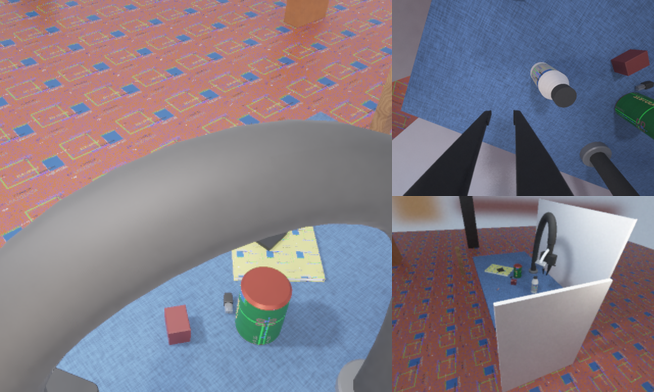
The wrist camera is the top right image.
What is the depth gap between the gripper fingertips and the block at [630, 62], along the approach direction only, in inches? 6.2
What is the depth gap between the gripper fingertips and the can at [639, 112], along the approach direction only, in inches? 5.3
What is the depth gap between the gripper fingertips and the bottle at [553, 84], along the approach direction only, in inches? 2.9
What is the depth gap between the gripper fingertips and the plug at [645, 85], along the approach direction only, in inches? 7.3
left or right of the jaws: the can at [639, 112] right
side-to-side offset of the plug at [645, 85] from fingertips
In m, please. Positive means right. 0.330
